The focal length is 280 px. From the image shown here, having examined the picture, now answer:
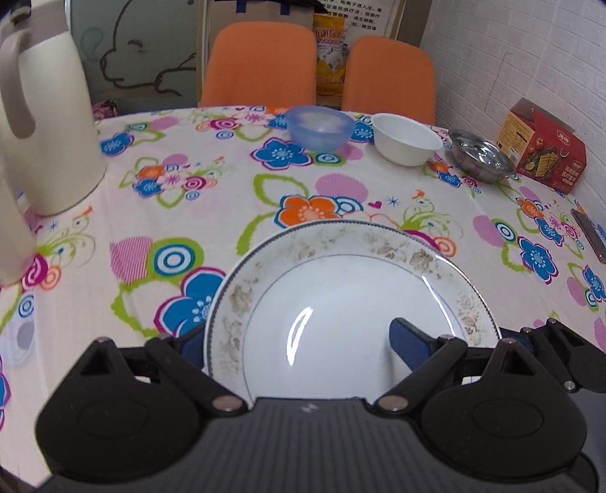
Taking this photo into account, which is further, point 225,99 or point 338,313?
point 225,99

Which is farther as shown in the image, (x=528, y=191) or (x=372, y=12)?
(x=372, y=12)

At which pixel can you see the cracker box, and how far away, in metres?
(541,151), 0.437 metres

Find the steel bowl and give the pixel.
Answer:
(481, 155)

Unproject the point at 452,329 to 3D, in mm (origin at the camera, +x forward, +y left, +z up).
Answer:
(161, -89, -50)

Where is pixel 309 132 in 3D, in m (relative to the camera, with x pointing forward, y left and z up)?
(0.330, 0.005, 0.149)

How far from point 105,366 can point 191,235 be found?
0.19 m

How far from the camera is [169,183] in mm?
292

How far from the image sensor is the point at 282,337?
15.0 cm

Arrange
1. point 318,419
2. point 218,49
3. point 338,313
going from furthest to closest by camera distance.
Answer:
1. point 218,49
2. point 338,313
3. point 318,419

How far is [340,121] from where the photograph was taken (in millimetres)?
386

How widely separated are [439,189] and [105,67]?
162.0 centimetres

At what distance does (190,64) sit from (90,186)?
121.8 centimetres

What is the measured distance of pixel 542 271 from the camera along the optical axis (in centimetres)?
29.1

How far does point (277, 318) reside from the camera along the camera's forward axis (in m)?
0.15

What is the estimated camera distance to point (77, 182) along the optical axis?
0.24 m

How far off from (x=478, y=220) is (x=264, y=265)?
12.20 inches

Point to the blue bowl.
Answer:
(320, 126)

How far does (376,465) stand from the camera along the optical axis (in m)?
0.04

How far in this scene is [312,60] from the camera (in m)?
0.73

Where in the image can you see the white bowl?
[407, 138]

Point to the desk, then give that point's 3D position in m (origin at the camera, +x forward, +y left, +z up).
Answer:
(212, 159), at (0.333, 0.129, 0.118)
